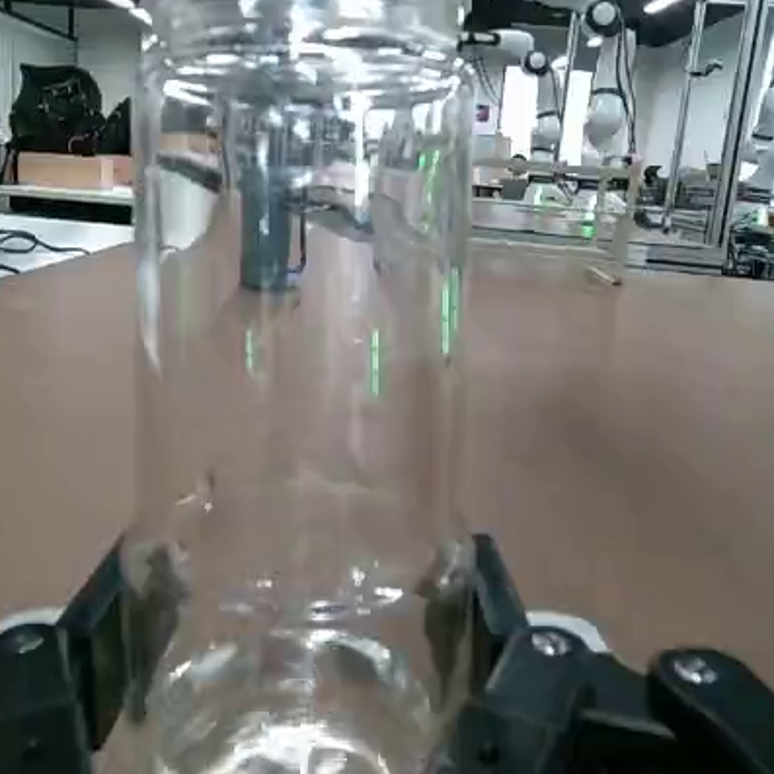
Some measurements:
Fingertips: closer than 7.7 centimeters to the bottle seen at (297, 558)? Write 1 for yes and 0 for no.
1

